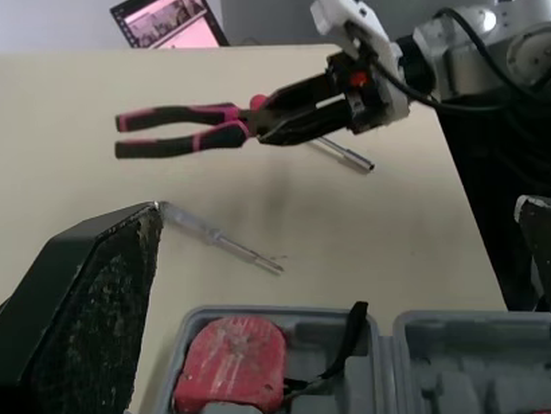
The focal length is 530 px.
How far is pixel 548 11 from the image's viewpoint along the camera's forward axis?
32.7 centimetres

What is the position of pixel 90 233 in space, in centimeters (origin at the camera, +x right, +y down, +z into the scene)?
(-2.7, 0.4, 7.9)

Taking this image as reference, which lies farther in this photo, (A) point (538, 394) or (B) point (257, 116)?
(B) point (257, 116)

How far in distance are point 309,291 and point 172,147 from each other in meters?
0.143

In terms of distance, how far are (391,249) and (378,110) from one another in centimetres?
9.9

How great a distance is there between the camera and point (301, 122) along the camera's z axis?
1.267 ft

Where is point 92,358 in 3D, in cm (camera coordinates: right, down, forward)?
(-2.4, 2.0, 7.2)

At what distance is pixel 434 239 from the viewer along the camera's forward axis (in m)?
0.382

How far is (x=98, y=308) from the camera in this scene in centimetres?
7.4

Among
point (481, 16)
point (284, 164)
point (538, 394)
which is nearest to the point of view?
point (538, 394)

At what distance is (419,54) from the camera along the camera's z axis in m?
0.360

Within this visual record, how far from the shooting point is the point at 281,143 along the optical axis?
1.308 ft

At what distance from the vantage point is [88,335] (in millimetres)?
71

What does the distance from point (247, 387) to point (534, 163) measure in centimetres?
70.7

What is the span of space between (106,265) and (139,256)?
15 mm

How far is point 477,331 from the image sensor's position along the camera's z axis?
302 mm

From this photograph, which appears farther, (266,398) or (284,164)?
(284,164)

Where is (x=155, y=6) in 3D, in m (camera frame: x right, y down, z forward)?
(-0.227, -0.380, 0.981)

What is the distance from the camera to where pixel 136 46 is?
916mm

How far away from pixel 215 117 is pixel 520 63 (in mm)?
221

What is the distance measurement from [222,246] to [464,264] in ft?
0.563

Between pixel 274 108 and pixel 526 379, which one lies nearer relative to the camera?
pixel 526 379

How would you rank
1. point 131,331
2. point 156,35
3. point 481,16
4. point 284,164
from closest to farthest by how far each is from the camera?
point 131,331 → point 481,16 → point 284,164 → point 156,35
